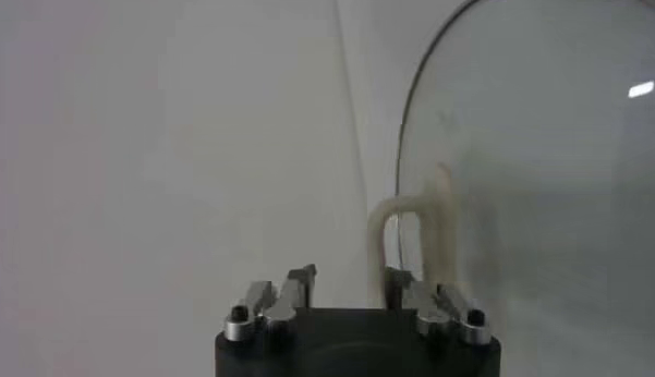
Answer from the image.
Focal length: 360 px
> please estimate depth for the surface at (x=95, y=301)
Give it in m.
About 0.496 meters.
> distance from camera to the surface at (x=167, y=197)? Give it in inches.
About 19.8 inches.
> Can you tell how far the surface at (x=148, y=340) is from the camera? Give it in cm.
About 50.0 centimeters.
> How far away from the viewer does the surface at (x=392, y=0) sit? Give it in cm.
About 31.8 centimeters.
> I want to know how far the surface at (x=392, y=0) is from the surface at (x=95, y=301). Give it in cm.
About 52.9 centimeters.
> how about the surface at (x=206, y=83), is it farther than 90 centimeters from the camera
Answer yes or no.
No.
